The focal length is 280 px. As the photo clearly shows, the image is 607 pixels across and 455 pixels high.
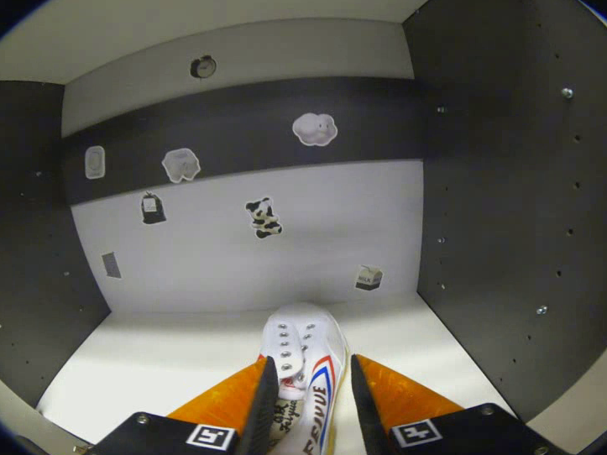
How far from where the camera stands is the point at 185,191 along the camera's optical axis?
1.080ft

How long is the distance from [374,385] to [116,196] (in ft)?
1.311

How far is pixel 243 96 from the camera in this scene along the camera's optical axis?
0.291 m

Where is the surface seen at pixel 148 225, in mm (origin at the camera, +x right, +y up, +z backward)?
(-224, 5, -339)

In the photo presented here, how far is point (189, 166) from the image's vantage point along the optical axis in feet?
1.044

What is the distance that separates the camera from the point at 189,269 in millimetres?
369

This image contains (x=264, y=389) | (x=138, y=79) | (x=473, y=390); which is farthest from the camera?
(x=138, y=79)

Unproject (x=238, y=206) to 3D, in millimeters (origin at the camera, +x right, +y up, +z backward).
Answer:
(-86, 31, -342)

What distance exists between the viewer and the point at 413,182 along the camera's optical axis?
0.339 m

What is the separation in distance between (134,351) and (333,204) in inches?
14.74

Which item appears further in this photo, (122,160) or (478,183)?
(122,160)

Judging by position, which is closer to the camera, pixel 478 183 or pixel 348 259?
pixel 478 183

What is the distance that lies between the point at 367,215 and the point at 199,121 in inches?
10.48

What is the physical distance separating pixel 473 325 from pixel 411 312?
126mm

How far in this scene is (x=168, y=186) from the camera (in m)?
0.323

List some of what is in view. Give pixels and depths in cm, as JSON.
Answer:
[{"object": "cabinet shelf", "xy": [164, 361], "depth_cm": 27.8}]

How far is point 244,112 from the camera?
0.982 feet

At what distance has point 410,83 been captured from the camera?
285mm
